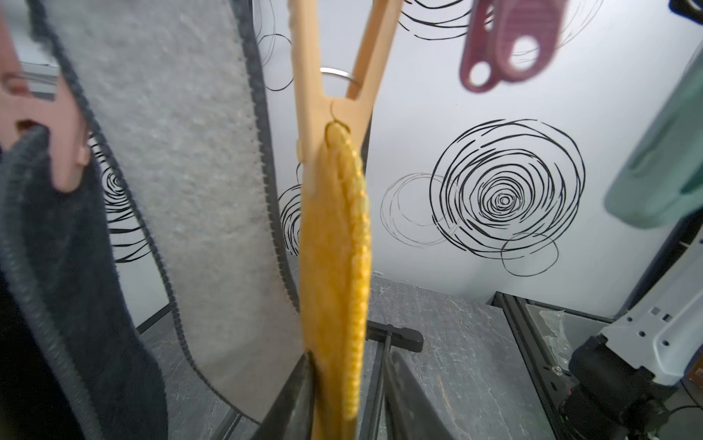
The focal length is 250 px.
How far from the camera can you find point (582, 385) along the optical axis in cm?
35.3

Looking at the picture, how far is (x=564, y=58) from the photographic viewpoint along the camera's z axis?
18.33 inches

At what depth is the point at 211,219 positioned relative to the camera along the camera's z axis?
0.362ft

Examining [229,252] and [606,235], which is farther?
[606,235]

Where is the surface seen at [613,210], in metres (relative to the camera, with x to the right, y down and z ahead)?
(0.570, -0.025, 0.529)

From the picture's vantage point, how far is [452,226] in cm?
62.9

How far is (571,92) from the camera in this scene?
0.48 m

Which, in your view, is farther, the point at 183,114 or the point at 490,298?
the point at 490,298

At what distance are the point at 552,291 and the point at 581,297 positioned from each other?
0.210ft

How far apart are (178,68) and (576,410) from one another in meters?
0.57

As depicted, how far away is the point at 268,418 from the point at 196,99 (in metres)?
0.10

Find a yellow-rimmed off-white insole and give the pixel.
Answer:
(335, 267)

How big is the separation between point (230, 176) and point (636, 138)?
0.73 metres

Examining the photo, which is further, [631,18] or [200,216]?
[631,18]

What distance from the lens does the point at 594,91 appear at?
472 mm

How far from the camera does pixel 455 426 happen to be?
367 mm

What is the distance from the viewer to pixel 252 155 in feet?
0.34

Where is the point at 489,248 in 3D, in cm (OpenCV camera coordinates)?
(35.7, 6.2, 62.5)
